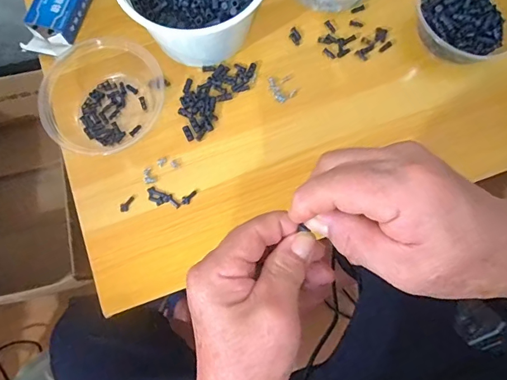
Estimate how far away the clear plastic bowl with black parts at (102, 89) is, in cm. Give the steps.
Edges: (38, 96), (165, 96)
Actual size ≈ 14.7 cm
Size in the image = 165 - 38 = 127 px
Focal length ≈ 420 px
Distance from the camera = focal length * actual size / size in the image = 420 * 14.7 / 127 = 48.6 cm
